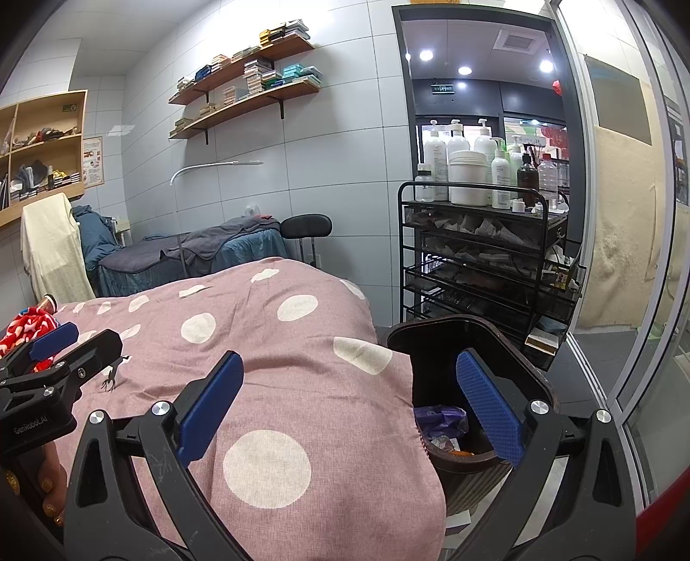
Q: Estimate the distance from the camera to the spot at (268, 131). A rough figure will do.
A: approximately 1.4 metres
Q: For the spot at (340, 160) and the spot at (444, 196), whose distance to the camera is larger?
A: the spot at (340, 160)
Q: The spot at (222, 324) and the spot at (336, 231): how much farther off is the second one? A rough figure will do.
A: approximately 1.1 metres
